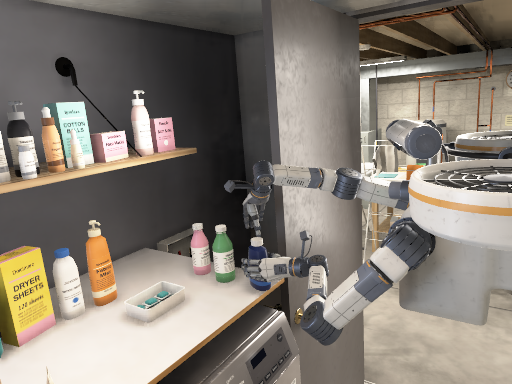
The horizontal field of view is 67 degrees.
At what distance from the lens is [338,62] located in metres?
1.662

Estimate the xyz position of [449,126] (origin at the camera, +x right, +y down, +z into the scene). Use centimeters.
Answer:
(293.7, -99.4, 583.7)

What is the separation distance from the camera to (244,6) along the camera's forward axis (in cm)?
160.7

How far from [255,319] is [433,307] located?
607 mm

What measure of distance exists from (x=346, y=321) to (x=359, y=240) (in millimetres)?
1200

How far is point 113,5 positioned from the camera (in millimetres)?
1446

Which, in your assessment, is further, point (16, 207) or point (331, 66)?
point (331, 66)

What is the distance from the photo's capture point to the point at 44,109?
40.98 inches

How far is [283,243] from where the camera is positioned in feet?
4.497

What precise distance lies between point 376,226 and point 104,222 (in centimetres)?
333.7

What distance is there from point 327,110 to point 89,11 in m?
1.013

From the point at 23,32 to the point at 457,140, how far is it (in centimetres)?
144.3

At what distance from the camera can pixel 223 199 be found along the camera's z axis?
7.377 ft

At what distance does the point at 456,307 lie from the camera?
2.902 feet

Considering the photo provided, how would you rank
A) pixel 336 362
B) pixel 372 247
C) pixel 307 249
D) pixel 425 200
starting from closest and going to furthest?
pixel 425 200
pixel 307 249
pixel 336 362
pixel 372 247

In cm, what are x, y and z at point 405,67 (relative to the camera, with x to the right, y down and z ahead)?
(215.1, -179.1, 553.3)

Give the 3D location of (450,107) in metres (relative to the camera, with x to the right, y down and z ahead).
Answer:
(2.919, -1.268, 5.772)

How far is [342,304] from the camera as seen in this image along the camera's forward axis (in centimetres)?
87.9

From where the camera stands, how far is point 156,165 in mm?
1813

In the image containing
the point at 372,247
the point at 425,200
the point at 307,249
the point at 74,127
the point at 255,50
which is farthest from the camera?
the point at 372,247

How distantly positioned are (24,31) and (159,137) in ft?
1.842

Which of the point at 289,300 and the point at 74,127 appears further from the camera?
the point at 289,300
